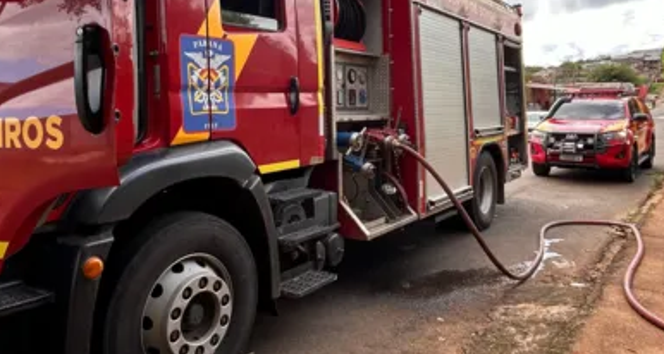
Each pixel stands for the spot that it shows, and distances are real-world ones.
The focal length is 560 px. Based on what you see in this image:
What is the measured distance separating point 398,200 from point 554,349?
1782 millimetres

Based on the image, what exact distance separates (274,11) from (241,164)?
3.49 ft

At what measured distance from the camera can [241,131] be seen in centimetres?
305

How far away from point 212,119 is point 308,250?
1.28 meters

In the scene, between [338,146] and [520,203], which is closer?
[338,146]

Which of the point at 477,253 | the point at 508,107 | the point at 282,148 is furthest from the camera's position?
the point at 508,107

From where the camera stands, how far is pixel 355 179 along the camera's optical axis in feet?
15.3

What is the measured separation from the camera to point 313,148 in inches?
147

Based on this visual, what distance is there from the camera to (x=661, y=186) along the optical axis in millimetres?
10490

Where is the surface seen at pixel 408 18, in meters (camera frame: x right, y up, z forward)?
(0.64, 1.37, 4.78)

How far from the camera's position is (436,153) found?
5296 mm

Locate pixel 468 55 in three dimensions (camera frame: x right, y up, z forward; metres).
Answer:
(1.44, 1.32, 6.12)

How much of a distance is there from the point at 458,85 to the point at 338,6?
1.83 m

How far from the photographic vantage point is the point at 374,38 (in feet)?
16.4

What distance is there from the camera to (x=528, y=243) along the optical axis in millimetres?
6458

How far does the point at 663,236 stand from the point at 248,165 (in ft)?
17.3

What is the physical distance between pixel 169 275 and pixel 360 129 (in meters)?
2.56

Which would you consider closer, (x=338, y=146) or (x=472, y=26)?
(x=338, y=146)

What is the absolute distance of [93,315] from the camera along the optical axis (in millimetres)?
2365

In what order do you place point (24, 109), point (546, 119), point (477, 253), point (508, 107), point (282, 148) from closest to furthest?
point (24, 109), point (282, 148), point (477, 253), point (508, 107), point (546, 119)

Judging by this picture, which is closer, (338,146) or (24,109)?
(24,109)

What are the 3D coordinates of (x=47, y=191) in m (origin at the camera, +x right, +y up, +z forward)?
(-0.96, -0.05, 1.80)

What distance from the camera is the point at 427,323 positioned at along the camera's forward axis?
408cm
